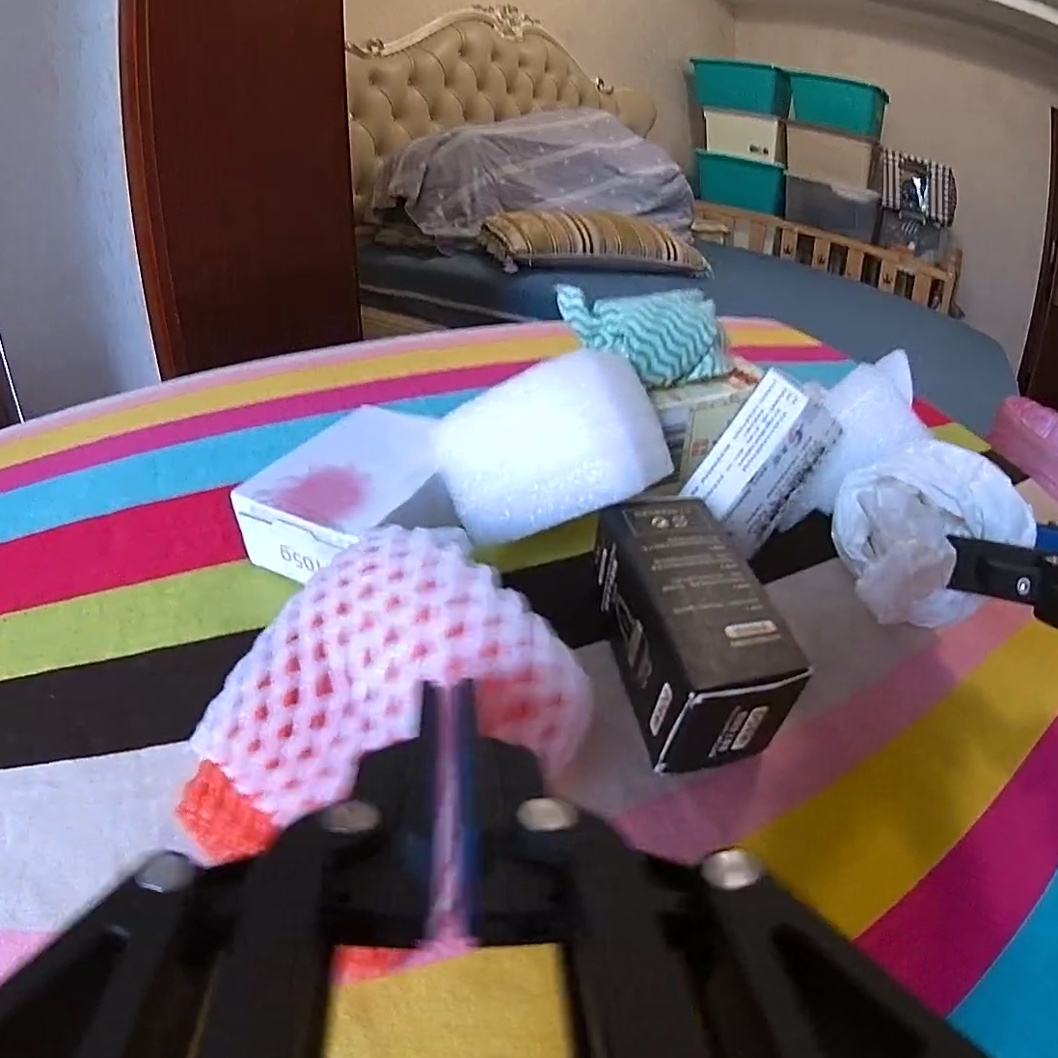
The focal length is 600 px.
Need to know how long the white foam block is before moving on. Answer in cm. 8.3 centimeters
Checking: how far is the bag from my camera right now in cm? 15.3 centimeters
Let me check the distance from the white foam block at (548,460) to the black carton at (702,634). Answer in cm. 7.8 centimeters
How wide is the white foam block where the fingers would close on it in cm? 5.3 centimeters
How far off is the striped table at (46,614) from whoever took this picture in cm? 21.9 centimeters
Let me check the distance from the white box at (336,499) to the bag at (924,528). Answer in cm. 21.1 centimeters
